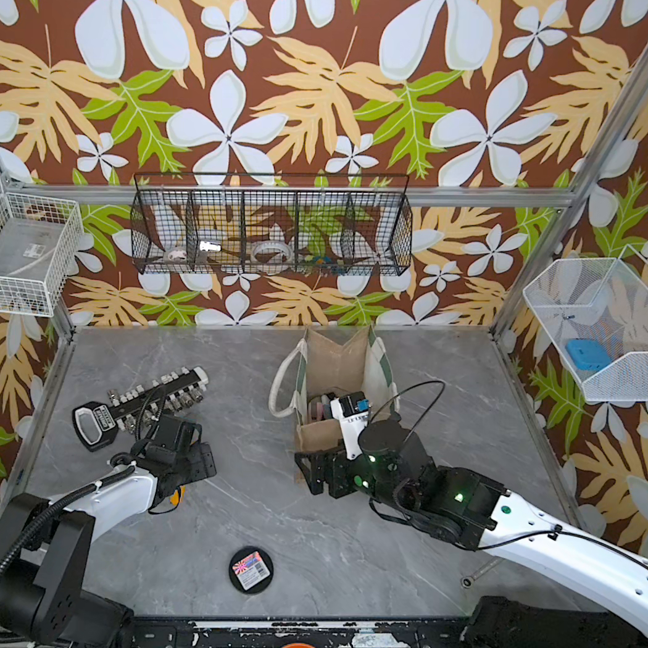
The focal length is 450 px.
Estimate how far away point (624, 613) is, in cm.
43.8
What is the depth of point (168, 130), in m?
0.860
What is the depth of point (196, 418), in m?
1.044
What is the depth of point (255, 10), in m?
0.713
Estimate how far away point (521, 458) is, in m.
0.990
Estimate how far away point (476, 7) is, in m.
0.714
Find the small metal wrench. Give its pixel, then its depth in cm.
(466, 582), 82.2 cm
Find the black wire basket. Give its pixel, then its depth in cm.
(210, 223), 99.7 cm
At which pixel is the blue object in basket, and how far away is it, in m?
(587, 355), 0.823 m
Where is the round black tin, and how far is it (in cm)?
(250, 569), 82.0 cm
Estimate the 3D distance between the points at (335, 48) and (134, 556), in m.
0.968
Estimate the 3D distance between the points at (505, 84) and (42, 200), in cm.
89.5
